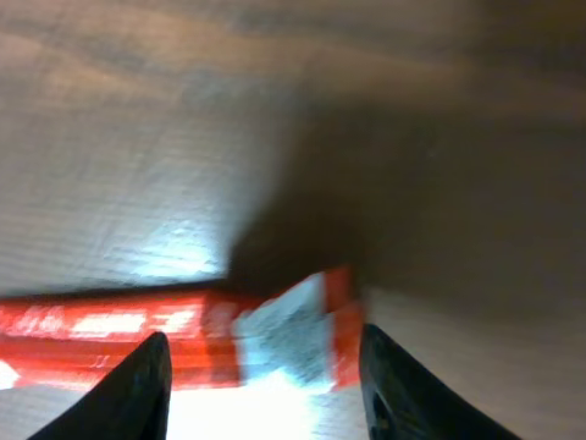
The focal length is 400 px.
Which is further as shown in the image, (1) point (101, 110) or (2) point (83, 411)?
(1) point (101, 110)

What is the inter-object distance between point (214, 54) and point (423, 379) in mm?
95

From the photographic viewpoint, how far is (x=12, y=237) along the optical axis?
0.399 ft

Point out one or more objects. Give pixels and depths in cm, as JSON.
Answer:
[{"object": "packet", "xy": [89, 342], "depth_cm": 12.2}]

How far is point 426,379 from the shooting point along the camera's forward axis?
7.0 centimetres

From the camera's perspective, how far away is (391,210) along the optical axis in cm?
11.6

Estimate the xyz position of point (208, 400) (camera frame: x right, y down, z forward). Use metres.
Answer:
(-0.028, 0.059, 0.128)

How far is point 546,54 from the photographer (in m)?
0.11

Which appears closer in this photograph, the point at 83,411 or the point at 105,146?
the point at 83,411

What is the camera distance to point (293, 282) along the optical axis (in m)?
0.12

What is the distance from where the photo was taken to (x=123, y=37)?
11.0 cm

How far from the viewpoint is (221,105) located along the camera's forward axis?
0.369 ft

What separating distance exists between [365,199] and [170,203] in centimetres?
5.8

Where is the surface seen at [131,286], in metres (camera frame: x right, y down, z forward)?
(-0.052, 0.021, 0.123)

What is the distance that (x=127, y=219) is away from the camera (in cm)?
11.9

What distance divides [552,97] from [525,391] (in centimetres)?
8.4

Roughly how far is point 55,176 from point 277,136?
0.07 meters
